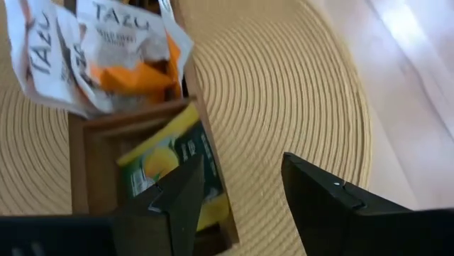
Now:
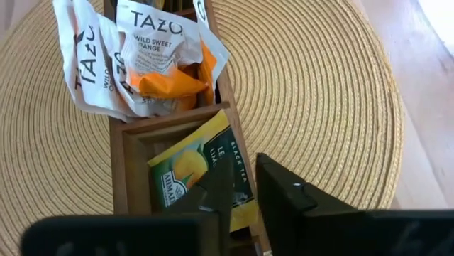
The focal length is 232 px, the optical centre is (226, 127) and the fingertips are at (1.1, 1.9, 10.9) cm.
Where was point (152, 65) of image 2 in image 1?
[116, 58]
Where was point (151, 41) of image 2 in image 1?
[115, 36]
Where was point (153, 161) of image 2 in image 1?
[121, 159]
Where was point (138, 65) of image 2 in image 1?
[101, 58]
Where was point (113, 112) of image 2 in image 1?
[73, 107]
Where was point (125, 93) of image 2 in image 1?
[85, 86]
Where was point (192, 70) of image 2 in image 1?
[160, 66]
